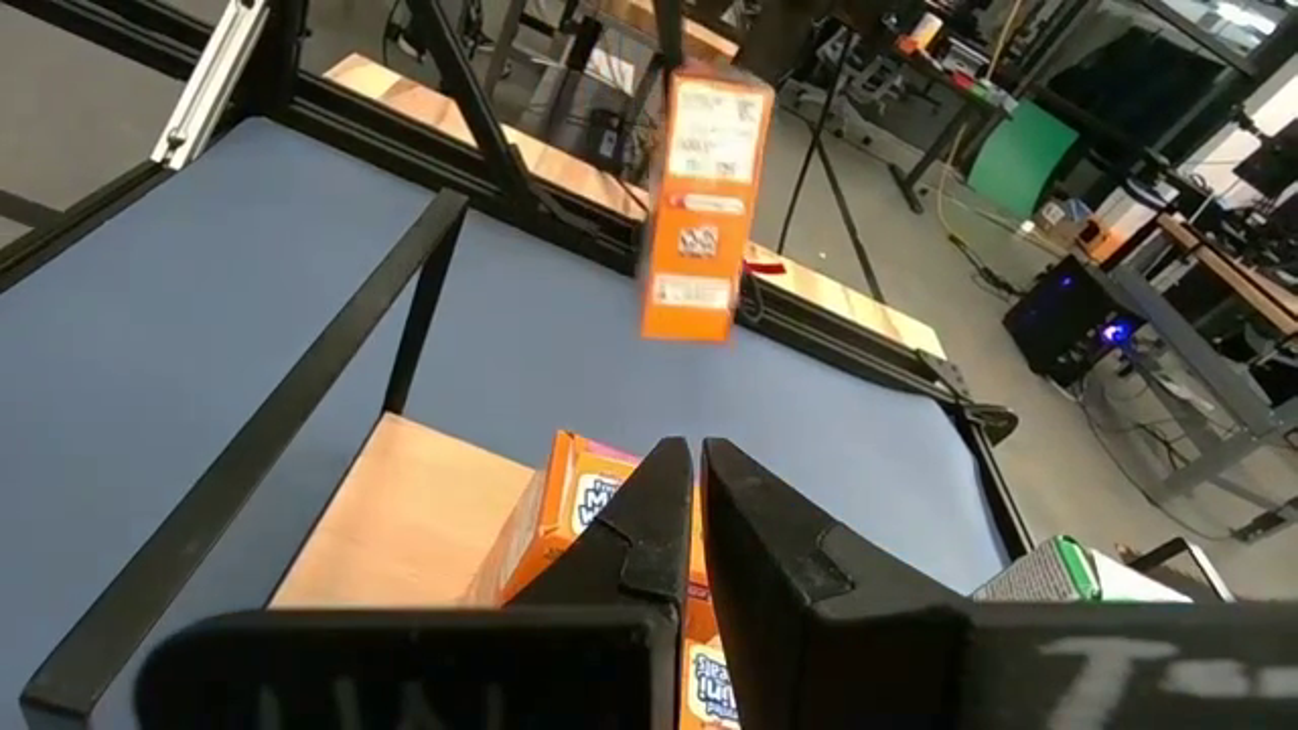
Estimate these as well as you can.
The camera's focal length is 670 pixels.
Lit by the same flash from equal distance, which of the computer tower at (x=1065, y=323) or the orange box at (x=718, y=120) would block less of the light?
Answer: the orange box
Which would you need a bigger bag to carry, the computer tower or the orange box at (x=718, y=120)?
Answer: the computer tower
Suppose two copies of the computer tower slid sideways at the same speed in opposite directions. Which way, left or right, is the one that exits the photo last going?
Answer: left
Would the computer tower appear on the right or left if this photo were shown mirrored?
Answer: left
